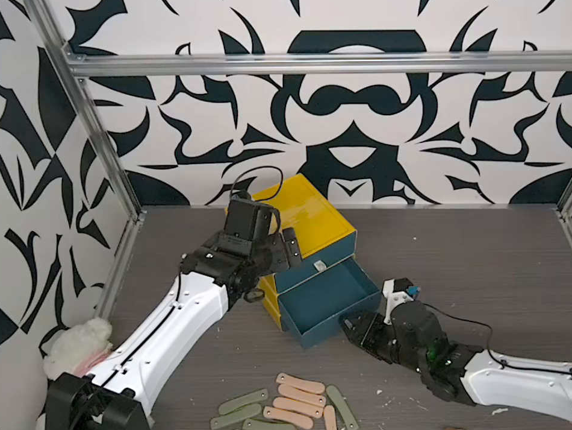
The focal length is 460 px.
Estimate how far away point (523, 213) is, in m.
1.24
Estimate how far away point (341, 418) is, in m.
0.87
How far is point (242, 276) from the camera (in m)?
0.60
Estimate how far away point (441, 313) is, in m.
0.82
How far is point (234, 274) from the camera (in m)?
0.59
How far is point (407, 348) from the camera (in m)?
0.70
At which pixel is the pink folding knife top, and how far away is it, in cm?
(298, 381), 91.3 cm
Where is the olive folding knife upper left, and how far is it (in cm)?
(230, 404), 88.5 cm
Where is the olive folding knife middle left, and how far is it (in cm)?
(253, 411), 87.7 cm
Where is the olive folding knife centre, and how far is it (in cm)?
(265, 427), 86.4 cm
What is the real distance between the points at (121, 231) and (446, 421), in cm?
95.4
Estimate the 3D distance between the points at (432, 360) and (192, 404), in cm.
49.1
